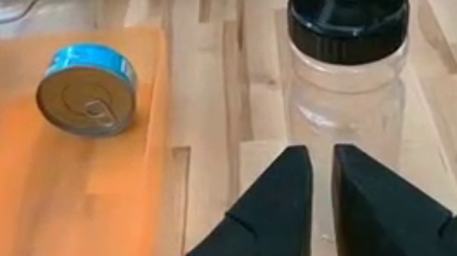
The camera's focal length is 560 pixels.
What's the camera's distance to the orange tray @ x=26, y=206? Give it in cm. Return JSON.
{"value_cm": 46.8}
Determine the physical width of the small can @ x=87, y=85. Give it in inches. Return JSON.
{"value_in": 3.3}
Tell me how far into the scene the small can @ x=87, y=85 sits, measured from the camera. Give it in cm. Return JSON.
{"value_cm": 48.3}
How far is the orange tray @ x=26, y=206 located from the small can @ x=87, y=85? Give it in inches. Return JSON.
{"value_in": 4.4}
